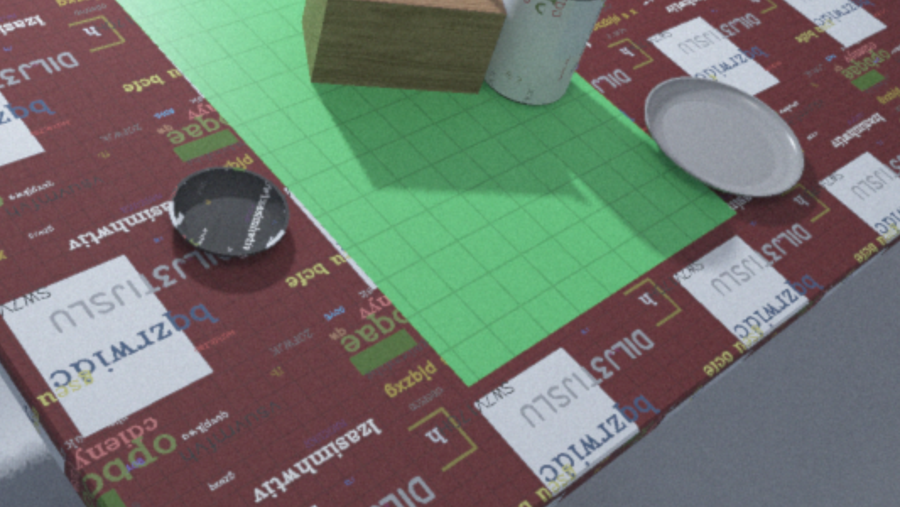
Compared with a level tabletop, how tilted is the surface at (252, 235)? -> Approx. 1 deg
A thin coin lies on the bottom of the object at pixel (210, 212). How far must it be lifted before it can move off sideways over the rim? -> Approx. 0.4in
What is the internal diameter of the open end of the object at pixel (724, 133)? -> Approx. 5.2in
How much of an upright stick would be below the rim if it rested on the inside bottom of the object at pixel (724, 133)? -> Approx. 0.4in
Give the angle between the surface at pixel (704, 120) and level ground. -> Approx. 0 deg
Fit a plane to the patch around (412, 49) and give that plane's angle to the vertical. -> Approx. 0 deg
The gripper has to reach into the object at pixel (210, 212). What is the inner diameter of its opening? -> Approx. 2.8in
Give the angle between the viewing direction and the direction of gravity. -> Approx. 43 deg
